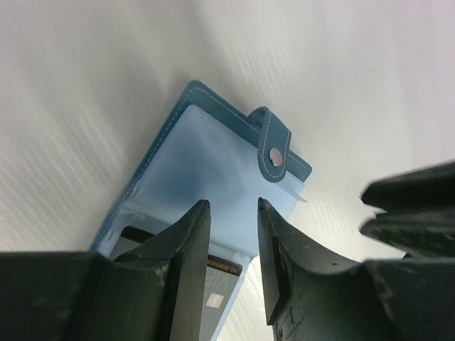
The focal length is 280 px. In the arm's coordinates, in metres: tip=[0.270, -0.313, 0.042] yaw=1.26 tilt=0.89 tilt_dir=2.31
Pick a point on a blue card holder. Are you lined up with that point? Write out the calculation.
Blue card holder: pixel (220, 155)
Spot straight below the gripper: (217, 200)
Error right in the picture ≈ 0.001 m
Error up in the picture ≈ 0.027 m
Picture right, in the arm's axes = (cos(yaw), sin(yaw)) = (cos(1.26), sin(1.26)) = (0.306, 0.952)
Picture up, in the arm's axes = (-sin(yaw), cos(yaw)) = (-0.952, 0.306)
Move = error right × picture right + error up × picture up = 0.001 × (0.306, 0.952) + 0.027 × (-0.952, 0.306) = (-0.025, 0.009) m
Goal = tip + move = (0.270, -0.313) + (-0.025, 0.009) = (0.245, -0.304) m
Distance to move = √((-0.025)² + 0.009²) = 0.027 m
Lined up (within 0.02 m)? 0.027 ≥ 0.02, so no
